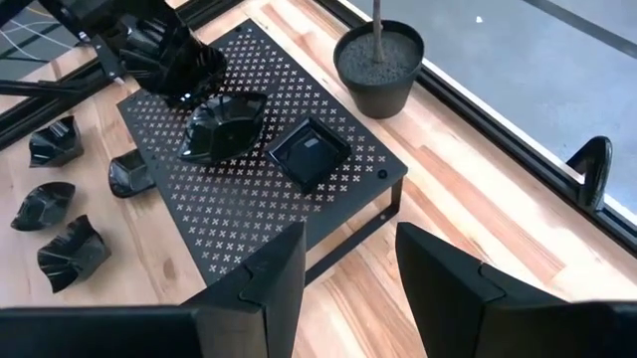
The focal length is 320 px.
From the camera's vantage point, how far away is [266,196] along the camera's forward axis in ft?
1.060

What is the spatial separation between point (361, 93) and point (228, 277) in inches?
15.79

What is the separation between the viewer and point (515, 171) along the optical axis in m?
0.426

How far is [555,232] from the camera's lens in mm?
384

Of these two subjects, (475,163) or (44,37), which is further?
(44,37)

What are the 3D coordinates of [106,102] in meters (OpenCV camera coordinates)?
(-0.436, -0.153, 0.636)

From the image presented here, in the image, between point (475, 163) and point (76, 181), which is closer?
point (475, 163)

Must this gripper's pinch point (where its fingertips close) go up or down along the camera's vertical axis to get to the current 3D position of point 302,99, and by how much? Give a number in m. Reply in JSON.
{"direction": "up", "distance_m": 0.110}

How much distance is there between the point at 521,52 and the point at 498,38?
135 mm

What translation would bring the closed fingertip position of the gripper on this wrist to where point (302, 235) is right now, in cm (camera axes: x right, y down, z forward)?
(-1.7, -0.2, -1.5)

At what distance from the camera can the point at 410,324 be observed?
14.67 inches

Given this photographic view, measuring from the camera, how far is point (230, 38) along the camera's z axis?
0.441 m

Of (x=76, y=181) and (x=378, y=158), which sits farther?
(x=76, y=181)

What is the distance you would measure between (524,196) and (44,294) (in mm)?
694

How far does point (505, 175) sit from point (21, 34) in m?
3.354

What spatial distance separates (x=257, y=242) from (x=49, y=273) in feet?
1.189

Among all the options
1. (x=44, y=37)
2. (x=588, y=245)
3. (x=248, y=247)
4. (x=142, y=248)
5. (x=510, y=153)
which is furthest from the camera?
(x=44, y=37)

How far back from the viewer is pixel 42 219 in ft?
1.699

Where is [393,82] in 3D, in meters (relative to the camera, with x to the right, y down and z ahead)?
(0.086, -0.124, 0.408)

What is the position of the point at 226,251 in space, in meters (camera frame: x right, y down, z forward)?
(-0.094, 0.067, 0.305)

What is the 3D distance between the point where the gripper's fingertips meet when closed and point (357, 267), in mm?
318

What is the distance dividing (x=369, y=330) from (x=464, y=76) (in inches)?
57.65

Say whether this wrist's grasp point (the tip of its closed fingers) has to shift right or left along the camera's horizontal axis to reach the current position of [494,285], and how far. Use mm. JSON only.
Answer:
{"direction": "right", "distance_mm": 22}

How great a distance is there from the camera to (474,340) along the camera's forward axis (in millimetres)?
61

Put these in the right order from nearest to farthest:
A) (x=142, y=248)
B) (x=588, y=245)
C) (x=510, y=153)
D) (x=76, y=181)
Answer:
(x=588, y=245) → (x=510, y=153) → (x=142, y=248) → (x=76, y=181)

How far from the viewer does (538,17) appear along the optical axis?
1.599 metres

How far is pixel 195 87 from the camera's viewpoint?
0.375m
